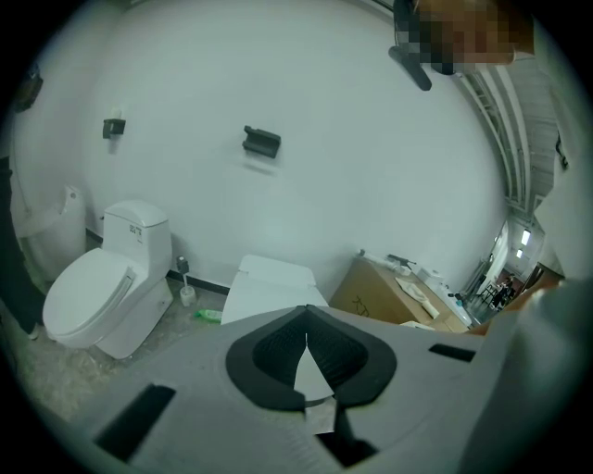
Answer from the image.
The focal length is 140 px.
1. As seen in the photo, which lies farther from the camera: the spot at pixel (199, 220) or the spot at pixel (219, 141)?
spot at pixel (199, 220)
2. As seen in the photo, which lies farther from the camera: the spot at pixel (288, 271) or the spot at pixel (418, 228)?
spot at pixel (418, 228)
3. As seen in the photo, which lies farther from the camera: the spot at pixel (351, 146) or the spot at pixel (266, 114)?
spot at pixel (351, 146)
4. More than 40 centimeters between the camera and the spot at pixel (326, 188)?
yes
